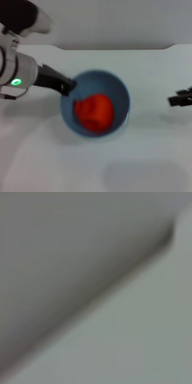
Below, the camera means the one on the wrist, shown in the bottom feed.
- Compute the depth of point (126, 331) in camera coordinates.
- Roughly 17.1 inches.
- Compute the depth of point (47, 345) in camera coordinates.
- Roughly 17.1 inches.
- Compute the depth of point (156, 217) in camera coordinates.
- Roughly 19.5 inches.
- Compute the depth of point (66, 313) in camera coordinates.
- Roughly 18.2 inches.
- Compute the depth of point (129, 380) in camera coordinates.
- Roughly 15.6 inches.
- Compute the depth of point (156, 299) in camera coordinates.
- Roughly 18.0 inches.
